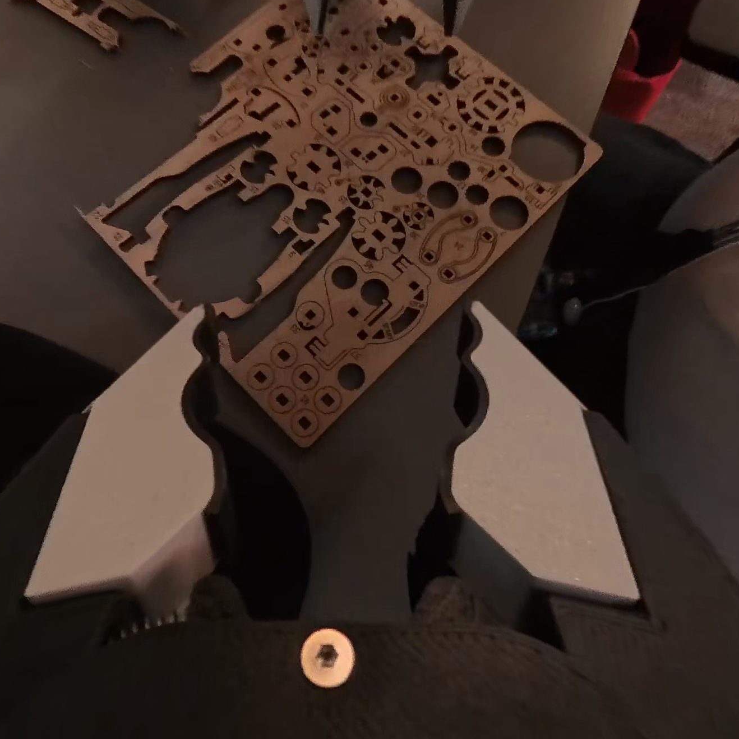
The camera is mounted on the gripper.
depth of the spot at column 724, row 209 0.242 m
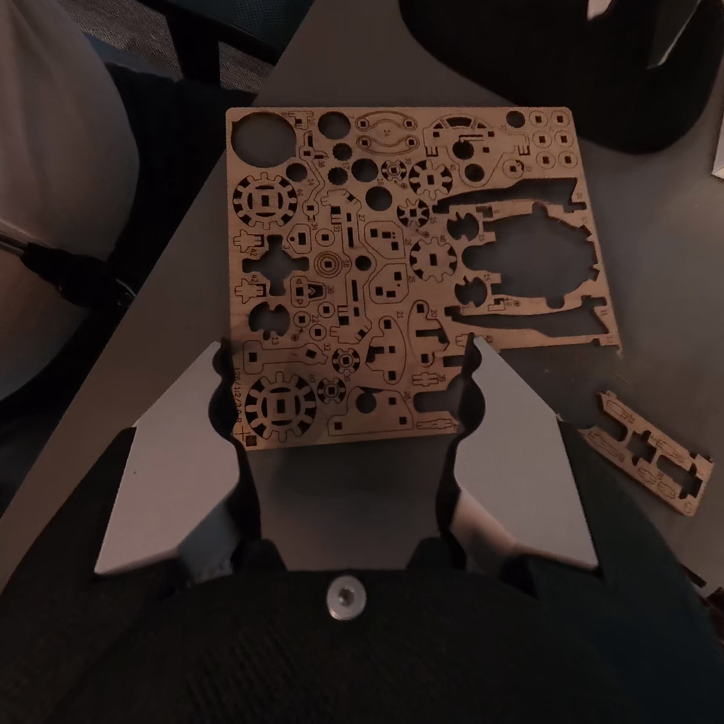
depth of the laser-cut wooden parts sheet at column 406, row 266 0.162 m
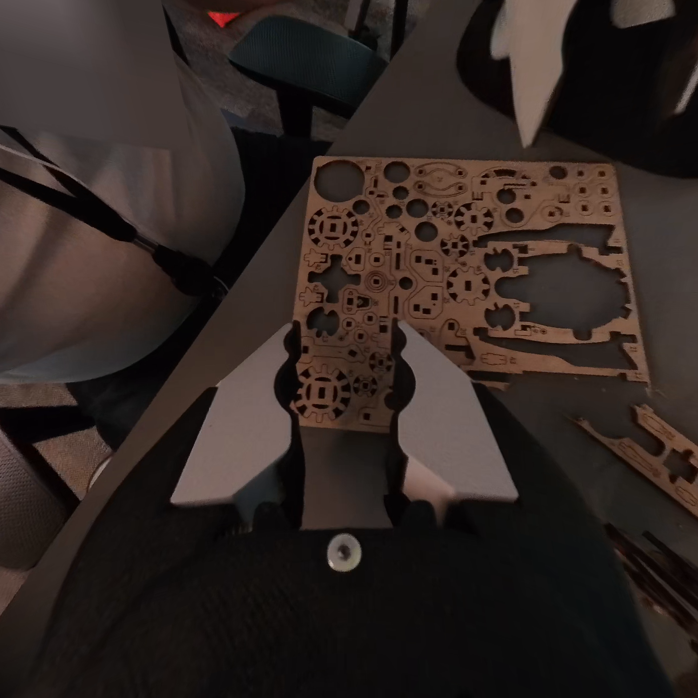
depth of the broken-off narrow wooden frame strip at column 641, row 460 0.140 m
